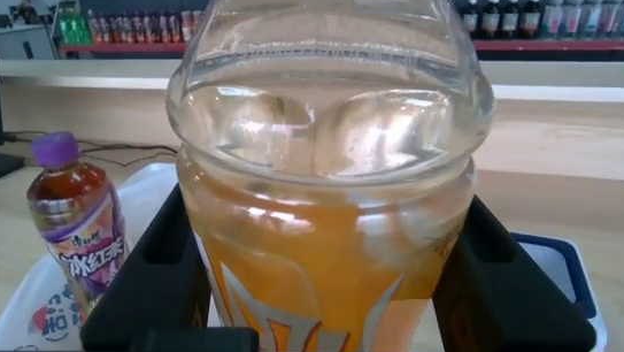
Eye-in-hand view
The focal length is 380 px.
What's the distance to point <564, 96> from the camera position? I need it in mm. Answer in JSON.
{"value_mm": 479}
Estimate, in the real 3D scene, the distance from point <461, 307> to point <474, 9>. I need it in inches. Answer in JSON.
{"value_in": 79.1}
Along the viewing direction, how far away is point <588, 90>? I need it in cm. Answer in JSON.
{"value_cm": 47.1}
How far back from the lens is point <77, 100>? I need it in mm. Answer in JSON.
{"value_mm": 745}
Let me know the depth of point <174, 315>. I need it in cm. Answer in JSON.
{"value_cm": 6.9}
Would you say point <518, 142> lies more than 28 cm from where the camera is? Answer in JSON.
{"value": true}
